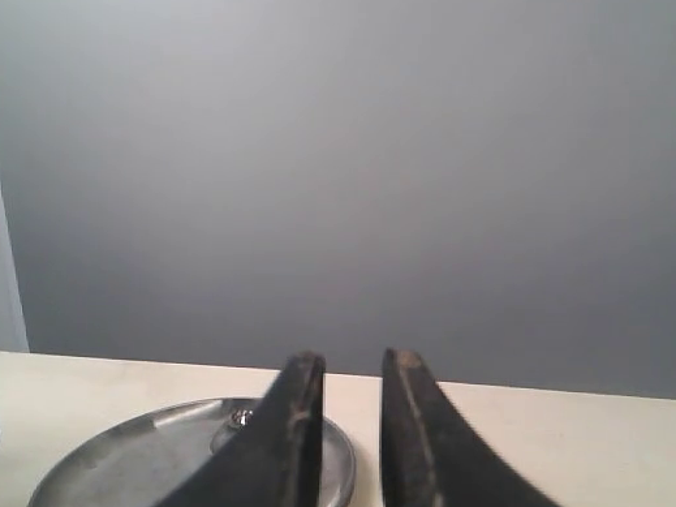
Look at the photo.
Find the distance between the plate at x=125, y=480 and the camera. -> approx. 0.561 metres
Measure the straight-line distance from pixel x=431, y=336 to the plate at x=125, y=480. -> approx. 0.445 metres
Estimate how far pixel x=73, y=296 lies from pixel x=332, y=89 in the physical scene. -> approx. 0.522 metres
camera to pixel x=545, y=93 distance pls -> approx. 0.756 metres
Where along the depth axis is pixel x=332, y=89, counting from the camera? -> approx. 0.813 metres
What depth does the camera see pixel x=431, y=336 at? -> approx. 0.874 metres
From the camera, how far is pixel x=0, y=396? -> approx. 0.785 metres
